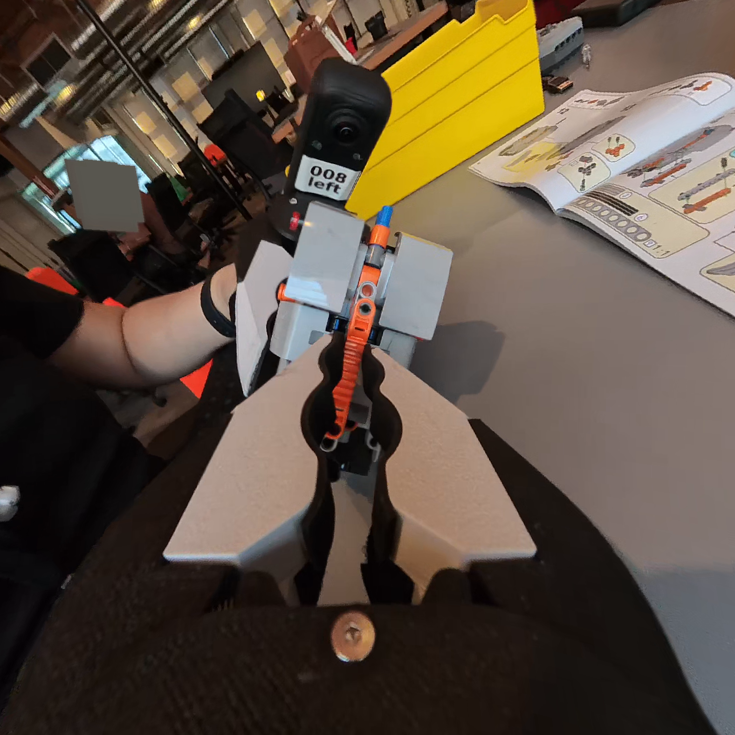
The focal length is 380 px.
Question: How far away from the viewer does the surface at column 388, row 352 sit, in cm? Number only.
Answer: 15.8

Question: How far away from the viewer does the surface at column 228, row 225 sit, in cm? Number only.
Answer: 474.6

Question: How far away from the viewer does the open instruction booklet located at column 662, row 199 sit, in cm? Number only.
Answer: 21.6

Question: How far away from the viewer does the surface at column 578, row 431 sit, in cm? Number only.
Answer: 16.0

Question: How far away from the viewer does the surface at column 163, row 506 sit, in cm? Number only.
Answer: 7.1

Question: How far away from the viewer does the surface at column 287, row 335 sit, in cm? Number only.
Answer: 15.0

